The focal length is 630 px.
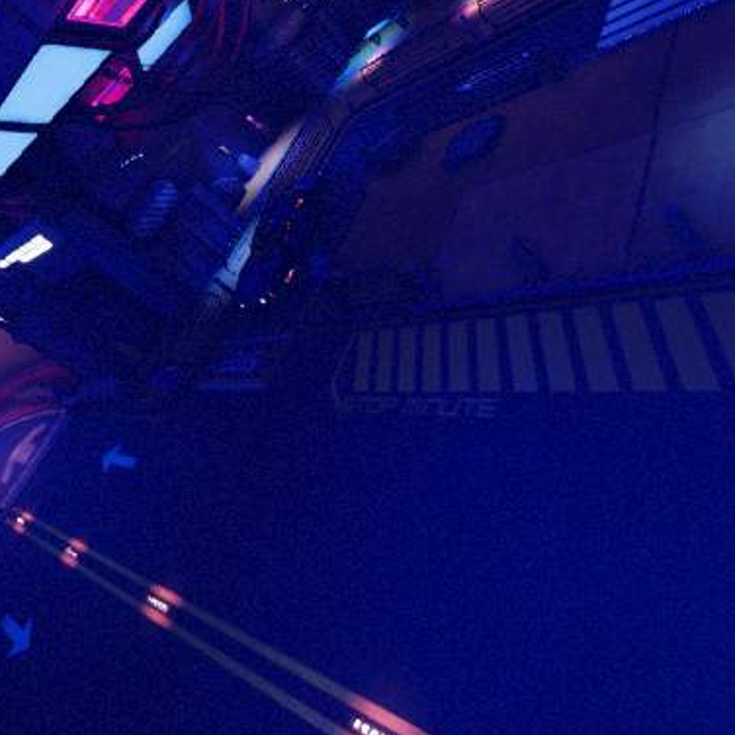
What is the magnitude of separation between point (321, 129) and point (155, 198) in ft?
27.0

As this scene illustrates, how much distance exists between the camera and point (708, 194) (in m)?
10.9

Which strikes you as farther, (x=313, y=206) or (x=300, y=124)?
(x=300, y=124)

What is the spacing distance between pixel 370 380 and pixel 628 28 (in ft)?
37.8

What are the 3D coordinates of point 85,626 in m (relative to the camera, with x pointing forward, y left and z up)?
(17.18, 7.43, -6.60)

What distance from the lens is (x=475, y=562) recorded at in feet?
34.3

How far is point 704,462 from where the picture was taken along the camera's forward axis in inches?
351

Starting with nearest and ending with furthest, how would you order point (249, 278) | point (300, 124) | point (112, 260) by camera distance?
point (249, 278) → point (112, 260) → point (300, 124)

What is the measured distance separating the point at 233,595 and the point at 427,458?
17.1 ft

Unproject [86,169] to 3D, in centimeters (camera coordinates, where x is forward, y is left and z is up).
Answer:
(2277, 1090, 770)

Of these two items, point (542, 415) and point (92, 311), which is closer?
point (542, 415)

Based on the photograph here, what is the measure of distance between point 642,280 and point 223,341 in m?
14.5

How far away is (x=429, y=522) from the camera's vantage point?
11.5 meters

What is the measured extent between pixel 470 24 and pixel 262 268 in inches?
456

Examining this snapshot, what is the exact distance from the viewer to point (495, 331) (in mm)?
12928

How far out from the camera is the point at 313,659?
11.6m

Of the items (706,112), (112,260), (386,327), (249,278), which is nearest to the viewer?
(706,112)

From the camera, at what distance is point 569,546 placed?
9.56 metres

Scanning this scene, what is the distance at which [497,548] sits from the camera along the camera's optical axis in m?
10.3

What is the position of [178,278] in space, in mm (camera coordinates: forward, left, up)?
(24657, 7672, 3675)

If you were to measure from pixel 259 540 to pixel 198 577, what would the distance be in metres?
1.96

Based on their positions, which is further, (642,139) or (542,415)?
(642,139)

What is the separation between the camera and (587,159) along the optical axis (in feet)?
44.7
